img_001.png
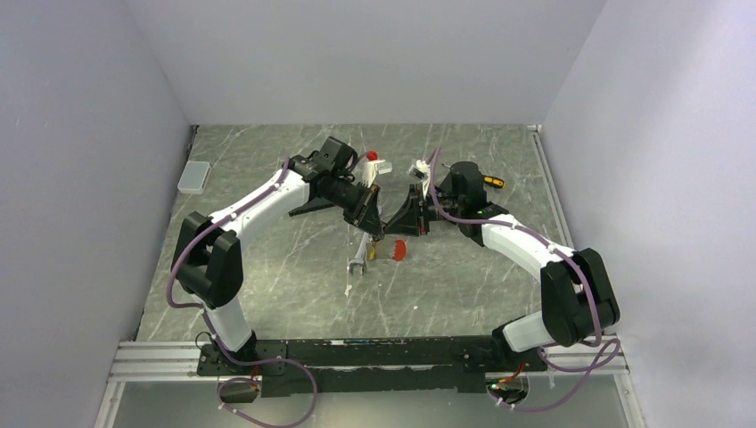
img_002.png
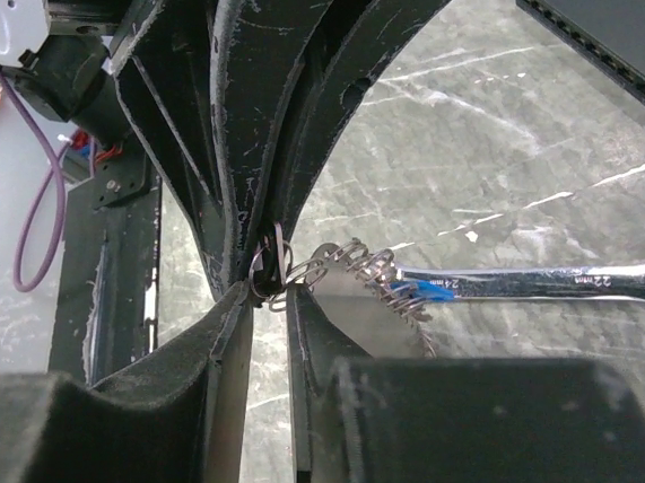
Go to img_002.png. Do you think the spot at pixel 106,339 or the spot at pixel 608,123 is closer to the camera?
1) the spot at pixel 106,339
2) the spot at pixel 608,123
2)
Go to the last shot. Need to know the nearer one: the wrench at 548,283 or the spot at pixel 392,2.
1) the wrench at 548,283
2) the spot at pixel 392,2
2)
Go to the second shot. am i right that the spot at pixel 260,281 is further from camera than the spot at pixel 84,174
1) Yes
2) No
2)
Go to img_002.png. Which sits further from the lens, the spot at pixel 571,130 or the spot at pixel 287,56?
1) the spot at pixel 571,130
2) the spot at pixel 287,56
1)
